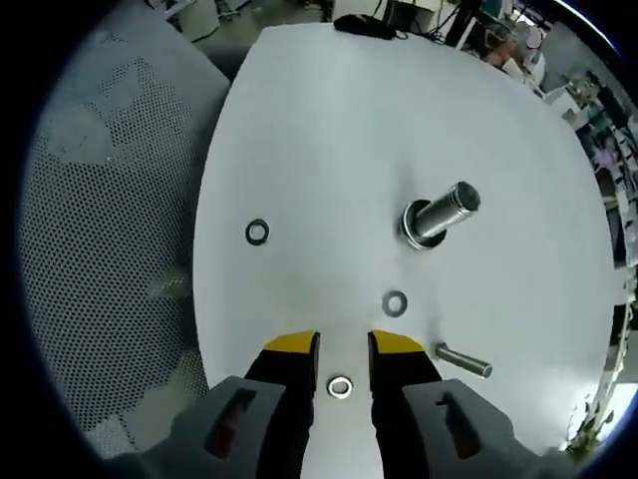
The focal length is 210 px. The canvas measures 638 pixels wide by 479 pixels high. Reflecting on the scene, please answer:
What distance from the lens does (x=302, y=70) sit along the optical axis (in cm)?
19.6

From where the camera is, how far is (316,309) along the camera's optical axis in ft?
0.460

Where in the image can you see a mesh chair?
(100, 249)

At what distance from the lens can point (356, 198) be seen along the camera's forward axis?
0.162 m

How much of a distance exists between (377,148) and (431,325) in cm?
15.8

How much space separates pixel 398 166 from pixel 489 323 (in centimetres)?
17.2

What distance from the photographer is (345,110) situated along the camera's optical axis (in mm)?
183

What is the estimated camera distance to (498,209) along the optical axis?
0.178 m

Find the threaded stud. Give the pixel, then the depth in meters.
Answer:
(441, 213), 0.110 meters

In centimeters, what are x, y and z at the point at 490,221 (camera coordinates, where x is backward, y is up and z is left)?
(-17.3, 2.0, -15.8)

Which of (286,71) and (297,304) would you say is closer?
(297,304)

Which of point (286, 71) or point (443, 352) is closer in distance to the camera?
point (443, 352)

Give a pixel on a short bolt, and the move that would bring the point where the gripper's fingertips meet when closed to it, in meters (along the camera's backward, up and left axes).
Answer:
(464, 361), offset (0.027, -0.022, -0.071)

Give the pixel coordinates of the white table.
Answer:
(329, 130)

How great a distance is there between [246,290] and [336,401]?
0.352ft

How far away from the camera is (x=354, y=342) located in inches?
5.40

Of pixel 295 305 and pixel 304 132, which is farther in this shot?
pixel 304 132

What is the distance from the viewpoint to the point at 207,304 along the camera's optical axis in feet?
0.433

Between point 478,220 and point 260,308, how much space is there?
20.7 centimetres

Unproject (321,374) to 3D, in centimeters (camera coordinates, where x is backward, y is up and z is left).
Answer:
(-12.9, -9.6, 1.0)

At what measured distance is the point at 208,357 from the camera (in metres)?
0.122

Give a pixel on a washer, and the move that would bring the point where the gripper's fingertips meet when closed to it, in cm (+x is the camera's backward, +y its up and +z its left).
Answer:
(340, 386), offset (-0.1, -5.2, 0.8)
